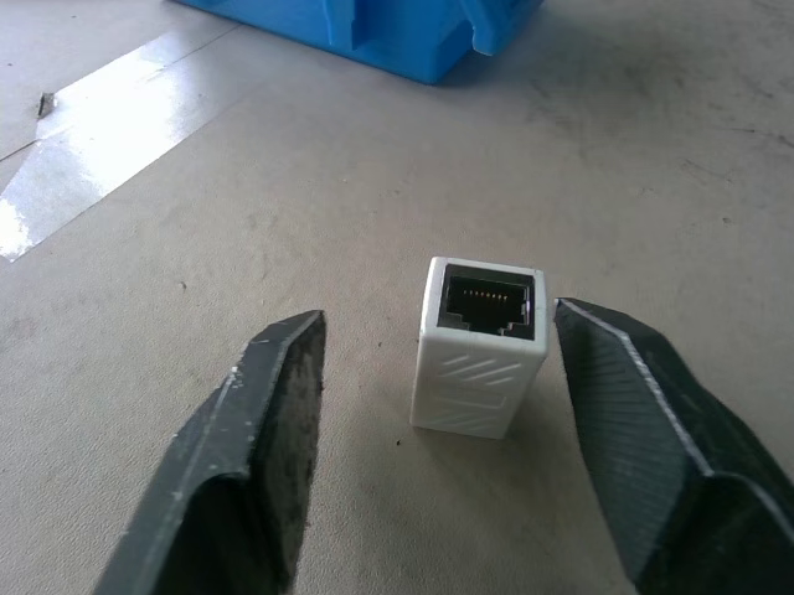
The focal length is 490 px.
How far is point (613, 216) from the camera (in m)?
0.145
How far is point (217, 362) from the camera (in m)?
0.112
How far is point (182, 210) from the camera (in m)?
0.144
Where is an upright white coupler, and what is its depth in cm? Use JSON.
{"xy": [481, 345], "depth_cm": 7.8}
